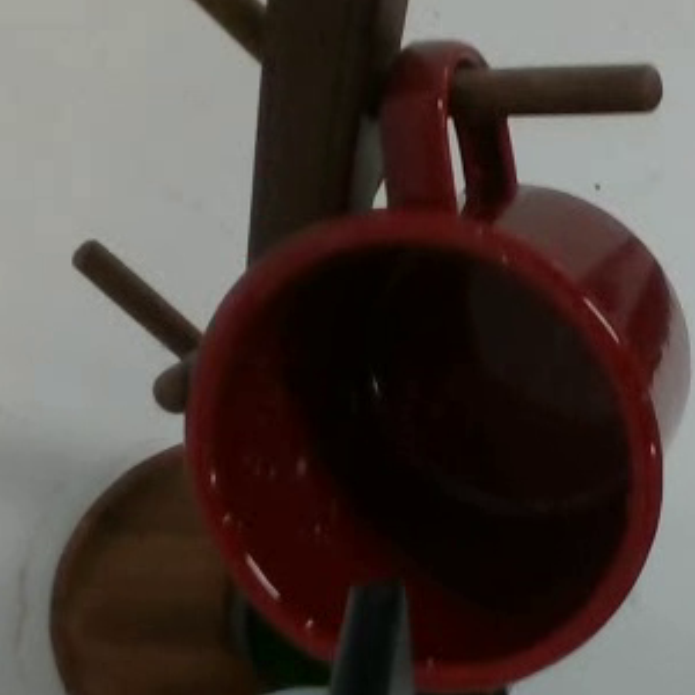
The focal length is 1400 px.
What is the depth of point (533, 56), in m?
0.693
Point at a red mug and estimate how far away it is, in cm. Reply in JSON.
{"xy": [441, 390], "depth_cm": 36.4}
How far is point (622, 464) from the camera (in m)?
0.351
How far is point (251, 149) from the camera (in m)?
0.621
